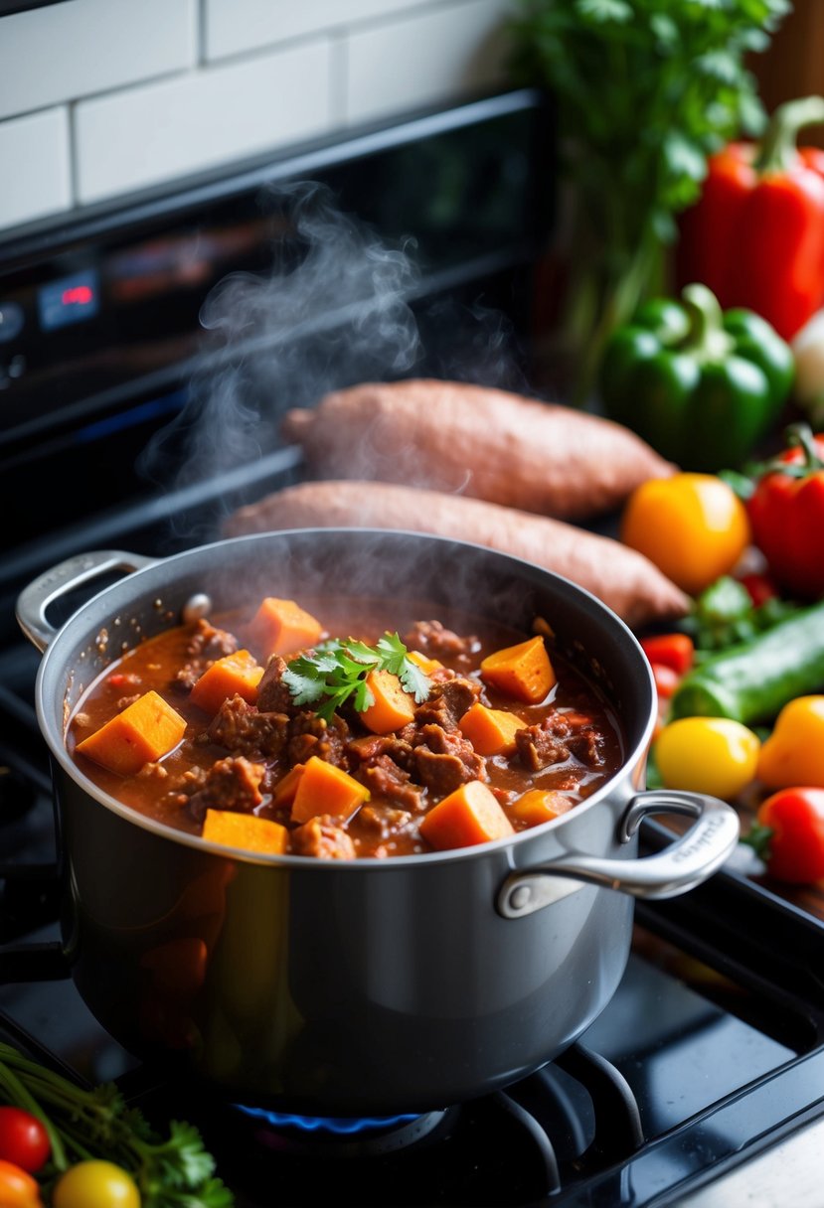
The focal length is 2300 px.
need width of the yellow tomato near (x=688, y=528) About 6.3 cm.
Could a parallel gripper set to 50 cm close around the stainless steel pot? Yes.
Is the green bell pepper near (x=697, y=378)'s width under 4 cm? No.
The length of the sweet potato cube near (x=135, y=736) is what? About 3.7 cm.
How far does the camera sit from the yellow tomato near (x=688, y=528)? About 114.5 cm.
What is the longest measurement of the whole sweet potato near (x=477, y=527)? About 22.0 cm.
